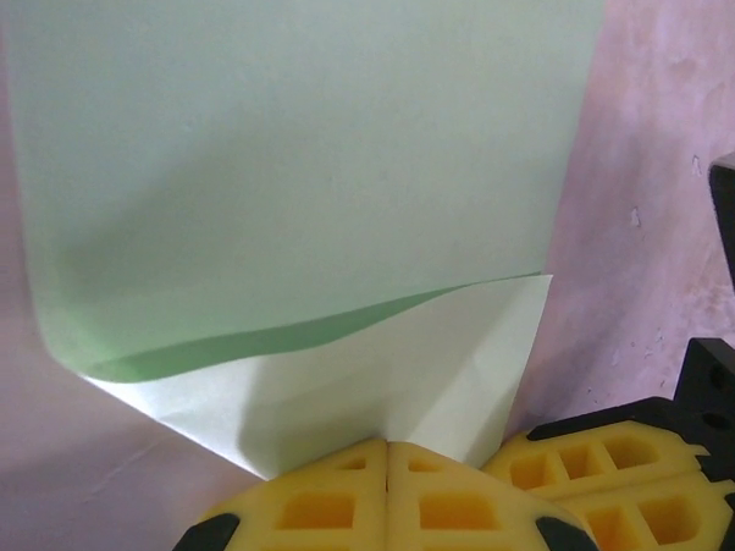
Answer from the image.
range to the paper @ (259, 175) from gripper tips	6 centimeters
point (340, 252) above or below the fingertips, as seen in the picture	above
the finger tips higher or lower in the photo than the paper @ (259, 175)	lower
